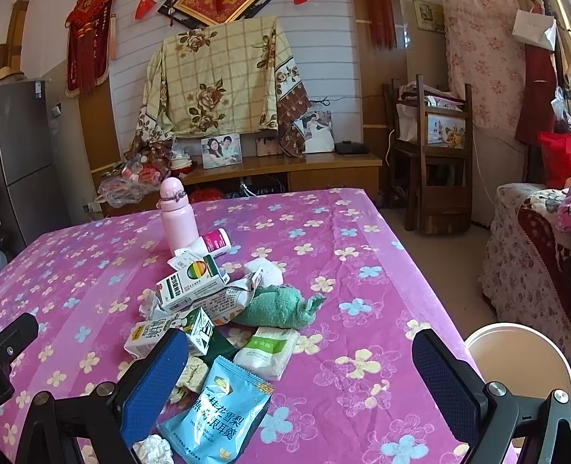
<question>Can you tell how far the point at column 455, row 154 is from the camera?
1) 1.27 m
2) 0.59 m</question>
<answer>1</answer>
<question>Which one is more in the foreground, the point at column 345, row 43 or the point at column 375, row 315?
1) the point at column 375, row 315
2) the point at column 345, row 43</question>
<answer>1</answer>
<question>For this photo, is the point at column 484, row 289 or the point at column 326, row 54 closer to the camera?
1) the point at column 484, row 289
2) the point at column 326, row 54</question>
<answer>1</answer>
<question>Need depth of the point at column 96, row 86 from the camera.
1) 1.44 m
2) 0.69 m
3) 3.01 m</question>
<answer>1</answer>
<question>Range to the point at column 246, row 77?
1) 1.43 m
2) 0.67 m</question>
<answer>1</answer>
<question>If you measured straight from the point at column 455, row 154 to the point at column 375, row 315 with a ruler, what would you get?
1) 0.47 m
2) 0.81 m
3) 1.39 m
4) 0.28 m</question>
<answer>3</answer>
